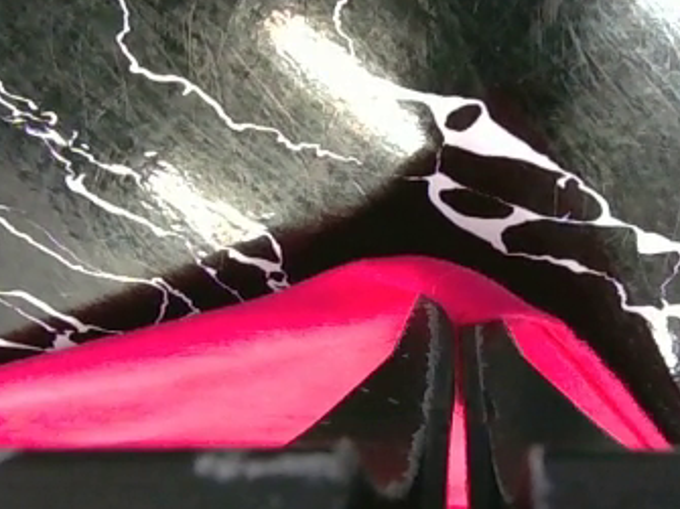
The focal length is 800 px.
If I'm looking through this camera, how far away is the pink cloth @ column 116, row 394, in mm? 199
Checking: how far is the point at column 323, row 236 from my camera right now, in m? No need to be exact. 0.17
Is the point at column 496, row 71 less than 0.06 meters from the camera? No.
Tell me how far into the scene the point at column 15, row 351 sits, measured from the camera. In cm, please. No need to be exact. 21
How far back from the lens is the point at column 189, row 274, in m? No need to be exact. 0.18
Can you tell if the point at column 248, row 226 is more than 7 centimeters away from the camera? Yes.
